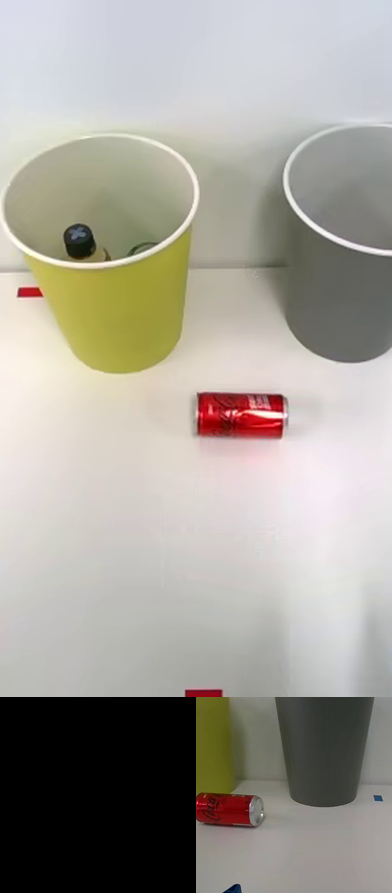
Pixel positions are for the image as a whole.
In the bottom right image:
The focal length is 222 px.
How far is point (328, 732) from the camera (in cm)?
38.9
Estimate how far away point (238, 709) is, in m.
0.545
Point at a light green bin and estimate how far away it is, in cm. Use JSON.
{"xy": [209, 739], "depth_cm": 43.6}
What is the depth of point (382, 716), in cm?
53.7
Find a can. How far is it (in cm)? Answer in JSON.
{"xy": [228, 810], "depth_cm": 35.6}
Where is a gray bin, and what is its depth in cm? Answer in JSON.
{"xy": [325, 742], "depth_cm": 39.8}
